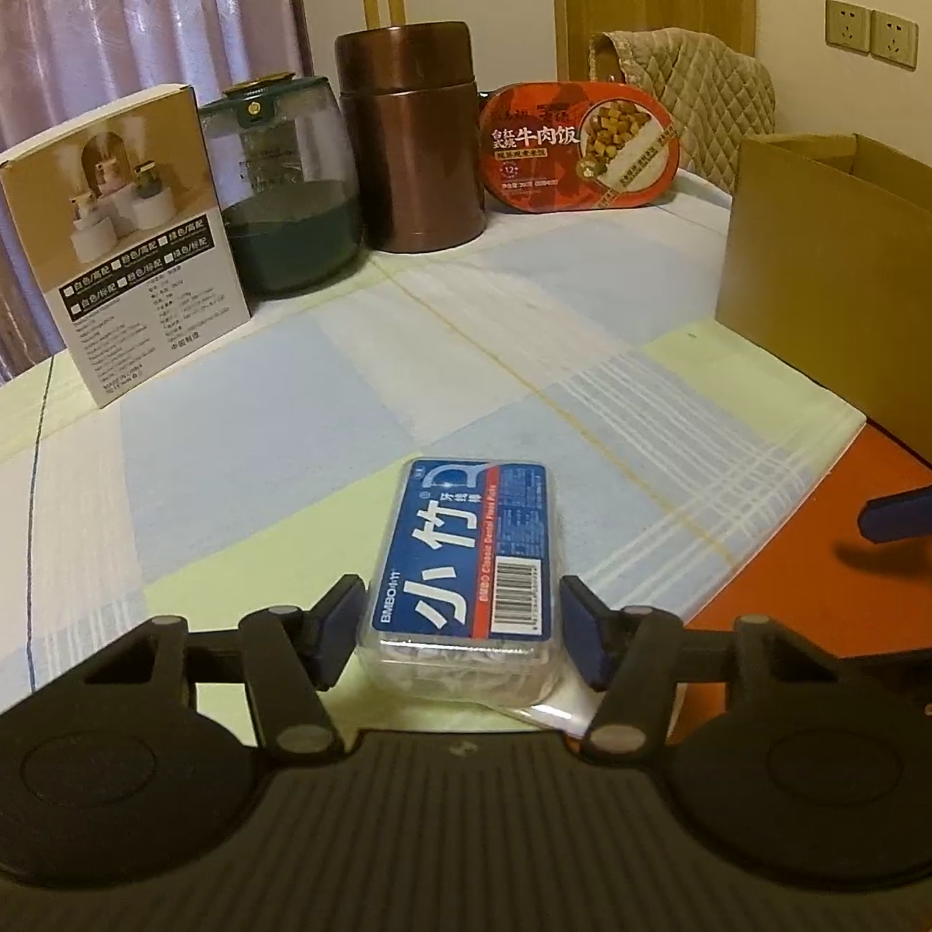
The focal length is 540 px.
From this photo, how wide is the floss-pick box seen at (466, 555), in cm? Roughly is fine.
5 centimetres.
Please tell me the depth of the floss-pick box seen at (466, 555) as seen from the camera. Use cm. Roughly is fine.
15 centimetres.
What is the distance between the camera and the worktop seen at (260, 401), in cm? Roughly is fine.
29 centimetres.
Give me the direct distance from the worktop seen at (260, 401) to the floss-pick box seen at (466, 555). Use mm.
192 millimetres.
